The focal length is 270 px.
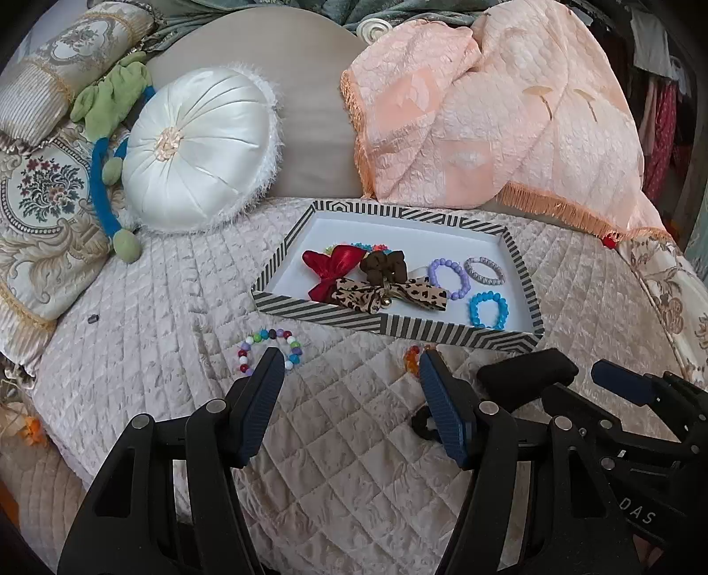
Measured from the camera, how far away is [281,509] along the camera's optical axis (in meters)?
0.16

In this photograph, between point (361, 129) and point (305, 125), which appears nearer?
point (361, 129)

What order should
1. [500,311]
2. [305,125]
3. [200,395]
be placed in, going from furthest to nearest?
1. [305,125]
2. [500,311]
3. [200,395]

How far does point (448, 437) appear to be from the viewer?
7.5 cm

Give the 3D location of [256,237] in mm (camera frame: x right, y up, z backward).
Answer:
(-161, 91, -442)

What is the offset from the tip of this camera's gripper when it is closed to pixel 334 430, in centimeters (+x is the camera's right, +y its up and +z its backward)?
(-1.4, -8.5, -8.1)

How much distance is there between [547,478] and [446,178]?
531 millimetres

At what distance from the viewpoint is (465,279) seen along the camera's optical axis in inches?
13.47

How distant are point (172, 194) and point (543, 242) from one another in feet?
2.33

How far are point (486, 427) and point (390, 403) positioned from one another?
0.573 ft

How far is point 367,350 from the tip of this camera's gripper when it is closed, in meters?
0.15

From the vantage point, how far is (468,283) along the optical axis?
0.34 m

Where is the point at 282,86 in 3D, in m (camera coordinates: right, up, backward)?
(-0.142, 0.427, -0.442)

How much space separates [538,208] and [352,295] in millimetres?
480

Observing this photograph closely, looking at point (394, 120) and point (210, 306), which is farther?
point (394, 120)

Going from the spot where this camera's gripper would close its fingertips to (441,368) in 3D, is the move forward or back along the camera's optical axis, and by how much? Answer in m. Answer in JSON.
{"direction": "back", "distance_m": 0.032}

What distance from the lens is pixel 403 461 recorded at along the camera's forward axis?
0.618ft

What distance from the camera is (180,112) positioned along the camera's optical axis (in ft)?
1.21

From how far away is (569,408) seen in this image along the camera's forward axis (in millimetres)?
98

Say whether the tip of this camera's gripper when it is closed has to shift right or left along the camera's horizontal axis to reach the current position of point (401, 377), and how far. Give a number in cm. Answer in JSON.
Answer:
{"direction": "right", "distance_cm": 4.9}

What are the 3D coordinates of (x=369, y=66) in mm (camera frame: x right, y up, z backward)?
(38, 450, -412)

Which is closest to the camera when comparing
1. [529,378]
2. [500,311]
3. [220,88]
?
[529,378]

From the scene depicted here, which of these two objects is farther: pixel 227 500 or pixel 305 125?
pixel 305 125

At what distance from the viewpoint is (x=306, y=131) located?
500 mm

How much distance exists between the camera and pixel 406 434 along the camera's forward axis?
0.679 feet

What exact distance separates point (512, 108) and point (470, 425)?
58.6 centimetres

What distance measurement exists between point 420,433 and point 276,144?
0.50 metres
